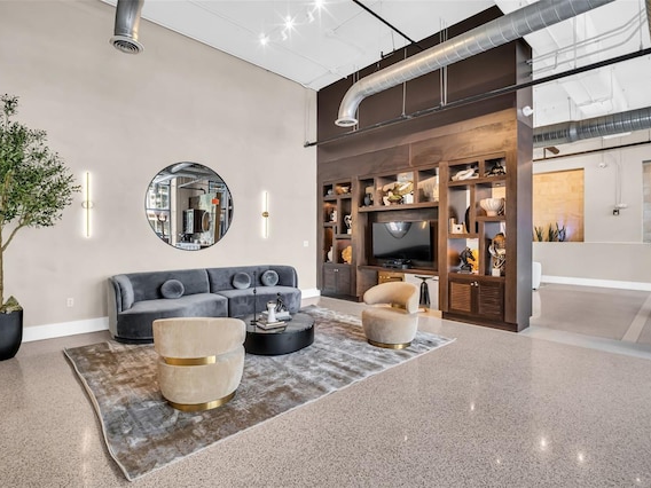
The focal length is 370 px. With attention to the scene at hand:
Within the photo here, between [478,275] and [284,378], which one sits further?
[478,275]

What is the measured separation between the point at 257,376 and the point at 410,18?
220 inches

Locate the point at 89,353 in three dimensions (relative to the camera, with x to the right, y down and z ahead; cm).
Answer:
(-271, 126, 416)

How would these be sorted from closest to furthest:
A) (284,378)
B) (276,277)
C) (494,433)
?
(494,433) < (284,378) < (276,277)

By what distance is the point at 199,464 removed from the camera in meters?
2.18

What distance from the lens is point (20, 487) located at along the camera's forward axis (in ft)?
6.45

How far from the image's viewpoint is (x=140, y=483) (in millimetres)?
1995

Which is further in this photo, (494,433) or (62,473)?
(494,433)

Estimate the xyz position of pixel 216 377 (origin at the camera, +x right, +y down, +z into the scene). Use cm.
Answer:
(-85, 103, 281)

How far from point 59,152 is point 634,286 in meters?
12.9

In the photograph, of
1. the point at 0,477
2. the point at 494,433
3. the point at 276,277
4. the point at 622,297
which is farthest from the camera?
the point at 622,297

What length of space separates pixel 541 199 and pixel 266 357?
11364mm

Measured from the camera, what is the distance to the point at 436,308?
623 cm

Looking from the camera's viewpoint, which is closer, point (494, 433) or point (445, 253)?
point (494, 433)

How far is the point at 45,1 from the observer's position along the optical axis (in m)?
4.81

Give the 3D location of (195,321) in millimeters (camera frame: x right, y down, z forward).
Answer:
(-994, 591, 2777)

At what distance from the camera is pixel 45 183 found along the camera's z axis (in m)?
4.44

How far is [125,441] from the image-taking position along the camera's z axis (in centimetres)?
238

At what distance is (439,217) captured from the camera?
6.15 m

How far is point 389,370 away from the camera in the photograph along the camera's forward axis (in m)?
3.73

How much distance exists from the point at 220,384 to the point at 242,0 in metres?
5.19

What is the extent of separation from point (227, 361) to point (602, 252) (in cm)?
1121

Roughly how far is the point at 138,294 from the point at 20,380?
1.97 meters
